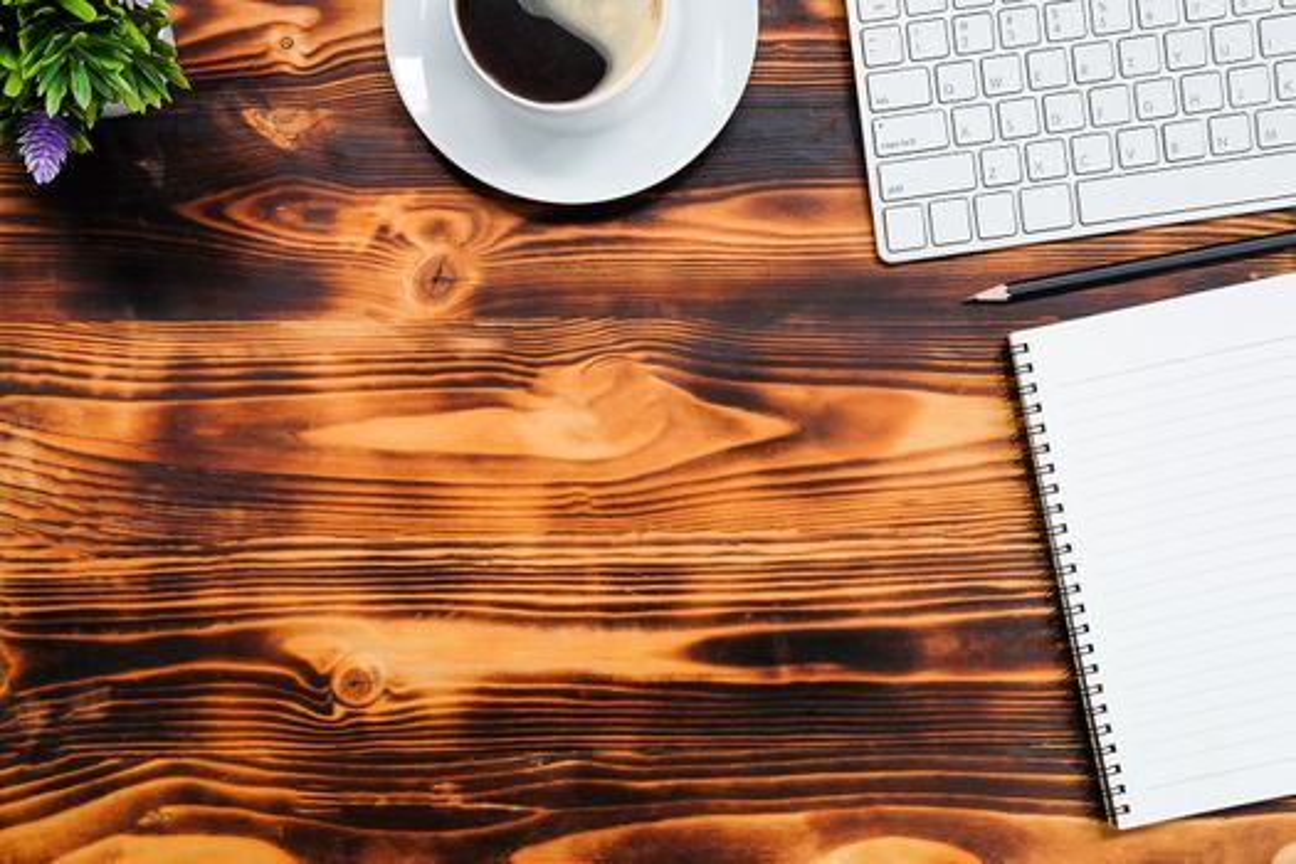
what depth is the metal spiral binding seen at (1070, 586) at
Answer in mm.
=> 815
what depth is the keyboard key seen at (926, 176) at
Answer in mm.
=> 822
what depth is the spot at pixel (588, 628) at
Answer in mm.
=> 824
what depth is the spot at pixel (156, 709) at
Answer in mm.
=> 823
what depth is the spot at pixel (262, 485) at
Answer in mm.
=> 828
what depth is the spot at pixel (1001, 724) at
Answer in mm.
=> 823
